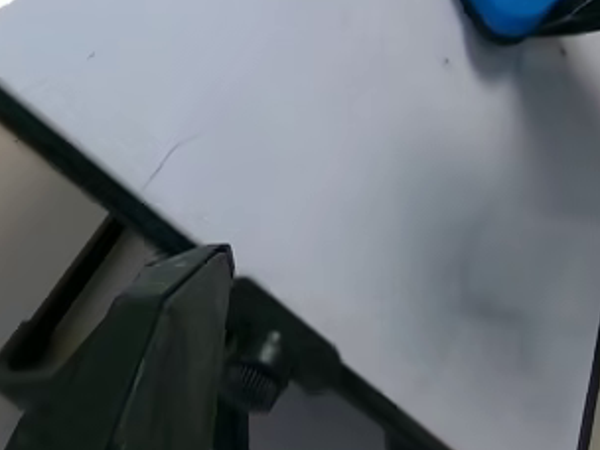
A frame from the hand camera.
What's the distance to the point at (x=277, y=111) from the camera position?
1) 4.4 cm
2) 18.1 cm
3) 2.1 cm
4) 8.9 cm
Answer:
2)
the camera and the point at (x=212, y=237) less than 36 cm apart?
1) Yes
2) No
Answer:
1)
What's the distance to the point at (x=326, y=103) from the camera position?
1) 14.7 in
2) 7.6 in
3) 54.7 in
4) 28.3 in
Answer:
2)
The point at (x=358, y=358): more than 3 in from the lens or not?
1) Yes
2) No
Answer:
1)
